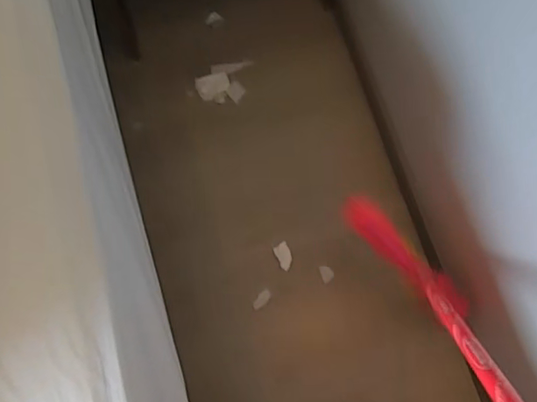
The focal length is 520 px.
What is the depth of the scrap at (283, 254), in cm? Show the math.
Endpoints: (278, 244), (290, 268)
Real size ≈ 6.3 cm
Size in the image = √((290 - 278)² + (268 - 244)²) = 27 px
Depth = focal length × real size / size in the image = 520 × 6.3 / 27 = 121.3 cm
